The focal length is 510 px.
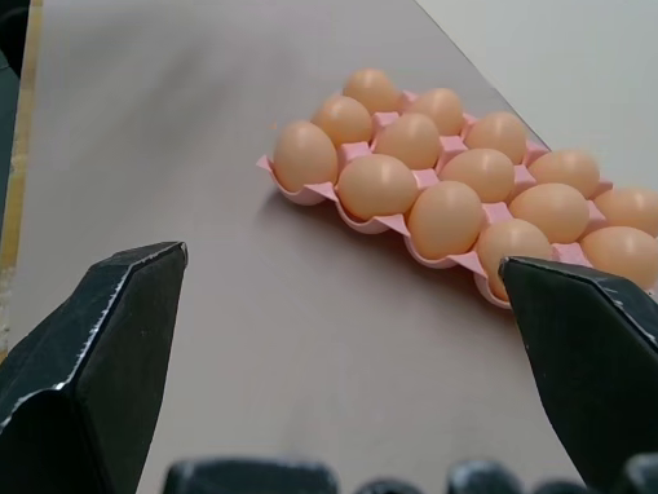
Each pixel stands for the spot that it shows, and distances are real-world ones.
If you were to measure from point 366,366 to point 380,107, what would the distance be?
0.621 feet

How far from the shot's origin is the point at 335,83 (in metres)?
0.426

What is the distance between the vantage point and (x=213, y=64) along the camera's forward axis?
42.3 centimetres

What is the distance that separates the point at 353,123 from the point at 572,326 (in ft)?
0.856

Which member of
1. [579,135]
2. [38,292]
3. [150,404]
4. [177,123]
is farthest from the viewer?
[579,135]

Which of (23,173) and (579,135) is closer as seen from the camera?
(23,173)

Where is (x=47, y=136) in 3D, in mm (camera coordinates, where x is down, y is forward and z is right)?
(-75, 335, -190)

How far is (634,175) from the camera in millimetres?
402

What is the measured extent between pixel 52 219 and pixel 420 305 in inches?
8.53

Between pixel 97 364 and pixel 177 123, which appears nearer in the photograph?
pixel 97 364

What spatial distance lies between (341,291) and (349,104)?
0.411 feet

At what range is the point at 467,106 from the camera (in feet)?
1.419

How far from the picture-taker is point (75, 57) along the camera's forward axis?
402mm

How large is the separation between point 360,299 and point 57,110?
0.840 feet

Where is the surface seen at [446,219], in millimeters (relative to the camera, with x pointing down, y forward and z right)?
(-15, 273, 62)

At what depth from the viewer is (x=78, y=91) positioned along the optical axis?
37.3 cm

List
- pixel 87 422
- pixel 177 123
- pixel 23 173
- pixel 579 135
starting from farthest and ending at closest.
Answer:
pixel 579 135
pixel 177 123
pixel 23 173
pixel 87 422

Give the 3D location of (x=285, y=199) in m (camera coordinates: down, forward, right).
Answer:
(-0.031, 0.327, -0.028)

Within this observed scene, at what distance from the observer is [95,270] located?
7.4cm

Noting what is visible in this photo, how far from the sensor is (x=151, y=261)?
0.268ft

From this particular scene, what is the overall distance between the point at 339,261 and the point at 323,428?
10.0cm

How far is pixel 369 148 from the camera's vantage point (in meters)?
0.326

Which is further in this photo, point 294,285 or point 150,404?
point 294,285
